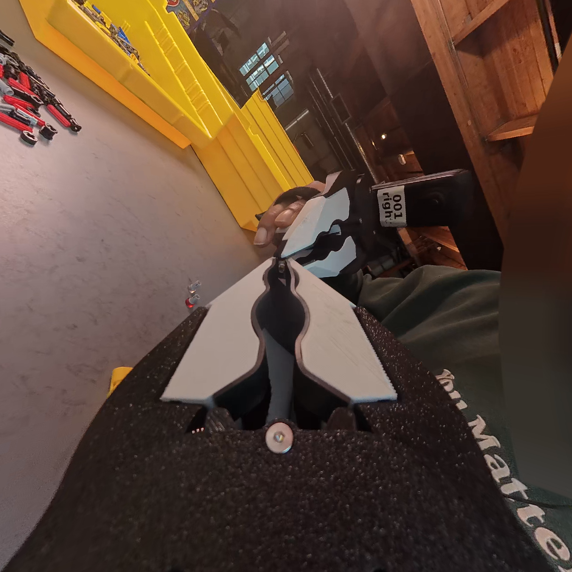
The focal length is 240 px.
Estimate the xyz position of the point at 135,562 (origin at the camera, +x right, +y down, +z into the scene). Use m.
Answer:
(-0.023, 0.043, 0.037)

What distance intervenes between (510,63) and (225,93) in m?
4.115

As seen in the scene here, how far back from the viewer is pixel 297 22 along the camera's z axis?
392.7cm

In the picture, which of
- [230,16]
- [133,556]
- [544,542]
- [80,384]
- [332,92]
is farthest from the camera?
[332,92]

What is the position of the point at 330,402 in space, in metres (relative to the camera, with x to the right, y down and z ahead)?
(0.013, 0.033, 0.068)

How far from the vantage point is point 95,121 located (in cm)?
23.7

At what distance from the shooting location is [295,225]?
168mm

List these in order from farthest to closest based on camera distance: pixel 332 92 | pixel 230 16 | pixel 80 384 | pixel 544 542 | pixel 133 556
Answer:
pixel 332 92 > pixel 230 16 > pixel 544 542 > pixel 80 384 > pixel 133 556

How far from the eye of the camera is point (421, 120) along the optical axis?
3418 millimetres

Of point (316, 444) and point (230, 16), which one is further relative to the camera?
point (230, 16)

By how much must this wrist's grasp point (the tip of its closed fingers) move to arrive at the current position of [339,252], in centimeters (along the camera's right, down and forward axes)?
(4.4, -1.3, 4.7)

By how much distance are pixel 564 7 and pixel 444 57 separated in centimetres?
148.4

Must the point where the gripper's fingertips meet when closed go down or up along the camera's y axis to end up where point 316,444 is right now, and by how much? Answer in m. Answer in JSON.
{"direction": "down", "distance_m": 0.048}

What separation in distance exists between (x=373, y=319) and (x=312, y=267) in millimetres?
83

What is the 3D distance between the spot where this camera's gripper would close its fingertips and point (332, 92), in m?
5.930

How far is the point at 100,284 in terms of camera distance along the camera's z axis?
150 millimetres

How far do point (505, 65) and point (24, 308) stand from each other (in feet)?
15.083

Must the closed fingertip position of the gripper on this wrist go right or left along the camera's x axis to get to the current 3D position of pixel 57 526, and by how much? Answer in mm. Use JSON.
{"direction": "left", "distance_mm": 41}

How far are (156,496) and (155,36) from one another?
65.2 centimetres

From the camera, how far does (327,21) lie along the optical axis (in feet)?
12.516

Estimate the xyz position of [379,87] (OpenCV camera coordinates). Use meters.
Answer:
(1.581, -3.346, 4.050)

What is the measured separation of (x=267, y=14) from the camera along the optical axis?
387.5 cm

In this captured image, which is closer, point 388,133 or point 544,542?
point 544,542

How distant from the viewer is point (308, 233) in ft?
0.536

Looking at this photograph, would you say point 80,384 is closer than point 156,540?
No

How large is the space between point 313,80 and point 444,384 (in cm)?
592.7

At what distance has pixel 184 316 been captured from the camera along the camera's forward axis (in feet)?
0.646
